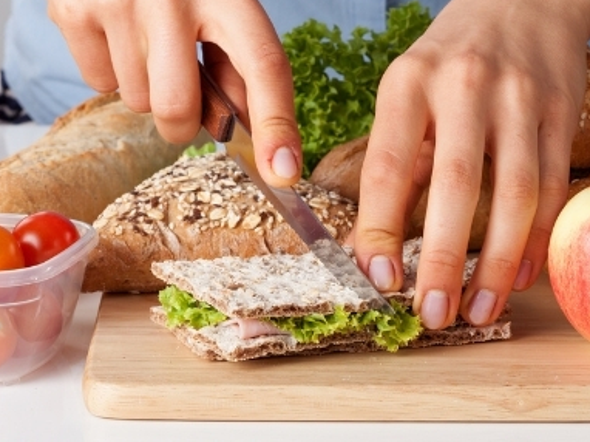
### How far is the sliced baguette near <73, 166> from me, looking through this camera?
A: 123 cm B: 57 cm
A

### Based on this photo, what's the distance between the crispbread sandwich near <292, 309> and the seeded bread roll near <198, 224>?
A: 4 cm B: 2 cm C: 7 cm D: 12 cm
D

### The point at <437, 85> to the sliced baguette near <73, 166>, how far?
A: 14 cm B: 27 cm
B

### distance from camera to the seeded bread roll near <198, 224>?
A: 264 cm B: 113 cm C: 404 cm D: 173 cm
B

### how far apart the point at <115, 234> and the point at <564, 8>
A: 97 cm B: 22 cm C: 47 cm D: 11 cm
B

